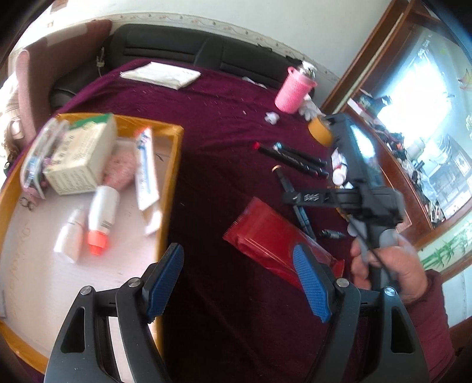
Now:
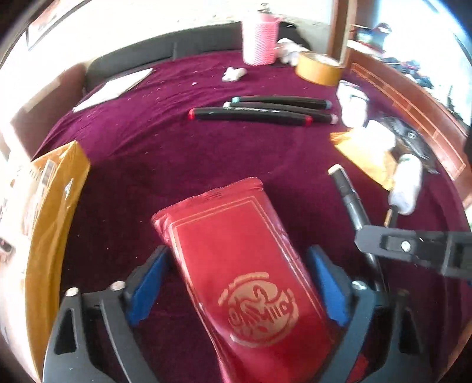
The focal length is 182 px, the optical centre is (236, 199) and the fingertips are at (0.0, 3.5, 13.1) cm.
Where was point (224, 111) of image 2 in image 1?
[276, 154]
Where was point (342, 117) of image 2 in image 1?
[332, 177]
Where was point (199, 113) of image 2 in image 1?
[261, 148]
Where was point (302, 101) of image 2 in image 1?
[313, 160]
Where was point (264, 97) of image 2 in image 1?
[293, 148]
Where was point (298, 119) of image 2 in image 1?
[311, 173]
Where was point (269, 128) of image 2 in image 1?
[297, 173]
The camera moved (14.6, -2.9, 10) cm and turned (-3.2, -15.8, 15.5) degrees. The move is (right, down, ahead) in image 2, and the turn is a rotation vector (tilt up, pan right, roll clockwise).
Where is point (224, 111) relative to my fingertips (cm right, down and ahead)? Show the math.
In image 1: (276, 154)
Lens distortion: small
With the camera's turn undone = (276, 154) rotated by (3.2, 15.8, -15.5) degrees = (317, 121)
Shift in x = 317 − 224 = 93 px
Pixels from centre = 317 − 236 = 81 px
Depth = (focal length × move right − pixels from centre × move ahead) / shift = (182 × 14.6 − 81 × 10) / 93 = (2657.2 − 810) / 93 = 1847.2 / 93 = 19.9 cm
Right of the camera ≈ -1.5 cm
Down from the camera ≈ -10.5 cm
From the fingertips = (right, down, depth) − fingertips = (-1.5, -10.5, 19.9) − (0.0, 3.5, 13.1) = (-1.5, -14.0, 6.8) cm
Would closing now pinch that exact spot? no
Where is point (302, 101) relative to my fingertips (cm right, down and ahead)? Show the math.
In image 1: (313, 160)
Lens distortion: significant, but it mostly cancels in the depth
With the camera's turn undone = (313, 160) rotated by (3.2, 15.8, -15.5) degrees = (365, 111)
Shift in x = 365 − 302 = 63 px
Pixels from centre = 365 − 236 = 129 px
Depth = (focal length × move right − pixels from centre × move ahead) / shift = (182 × 14.6 − 129 × 10) / 63 = (2657.2 − 1290) / 63 = 1367.2 / 63 = 21.7 cm
Right of the camera ≈ 9.2 cm
Down from the camera ≈ -13.8 cm
From the fingertips = (right, down, depth) − fingertips = (9.2, -13.8, 21.7) − (0.0, 3.5, 13.1) = (9.2, -17.3, 8.6) cm
Would closing now pinch that exact spot? no
